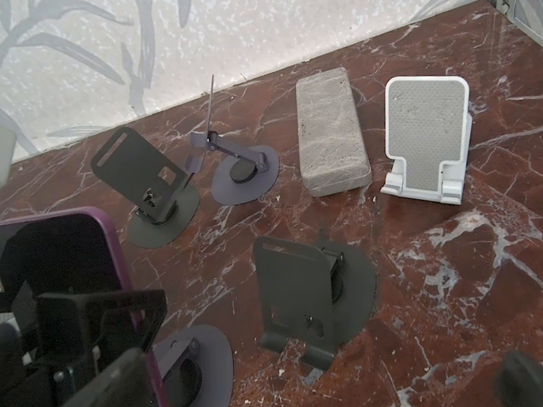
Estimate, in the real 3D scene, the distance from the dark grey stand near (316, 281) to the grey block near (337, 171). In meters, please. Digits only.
0.125

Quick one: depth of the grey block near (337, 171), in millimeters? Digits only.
333

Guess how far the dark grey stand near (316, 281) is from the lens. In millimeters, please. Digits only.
228

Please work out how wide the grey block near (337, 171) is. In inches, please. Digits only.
2.5

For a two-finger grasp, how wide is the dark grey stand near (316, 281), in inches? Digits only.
3.5

